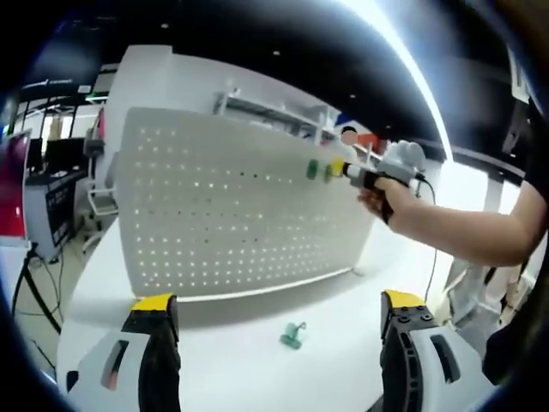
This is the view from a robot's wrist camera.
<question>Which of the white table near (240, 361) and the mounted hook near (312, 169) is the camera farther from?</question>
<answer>The mounted hook</answer>
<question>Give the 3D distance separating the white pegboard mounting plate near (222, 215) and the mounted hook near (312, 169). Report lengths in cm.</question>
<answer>20.9 centimetres</answer>
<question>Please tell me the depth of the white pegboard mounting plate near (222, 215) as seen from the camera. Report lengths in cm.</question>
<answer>31.7 centimetres</answer>
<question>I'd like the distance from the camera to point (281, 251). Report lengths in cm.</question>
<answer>41.5 centimetres</answer>
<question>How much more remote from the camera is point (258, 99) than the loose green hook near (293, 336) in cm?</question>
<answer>226.9 centimetres</answer>
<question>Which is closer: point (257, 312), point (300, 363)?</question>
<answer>Point (300, 363)</answer>
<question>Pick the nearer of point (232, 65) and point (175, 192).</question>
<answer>Point (175, 192)</answer>
